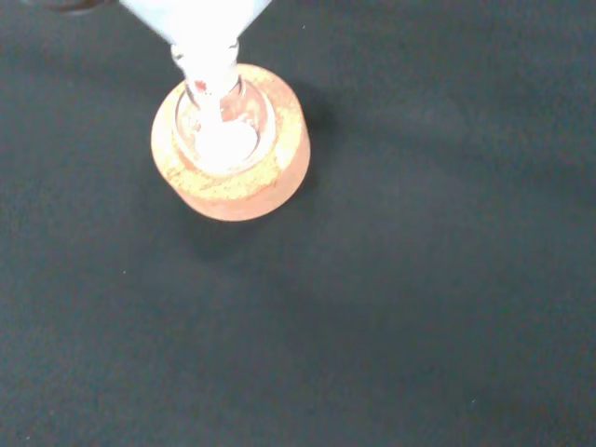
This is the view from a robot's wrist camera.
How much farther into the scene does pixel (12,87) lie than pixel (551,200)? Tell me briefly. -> Around 6.0 cm, I think.
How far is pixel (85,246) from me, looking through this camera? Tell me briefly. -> Depth: 30.8 cm.
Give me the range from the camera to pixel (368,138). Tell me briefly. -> 31.2 cm, roughly.
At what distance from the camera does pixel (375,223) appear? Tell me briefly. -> Roughly 29.5 cm from the viewpoint.
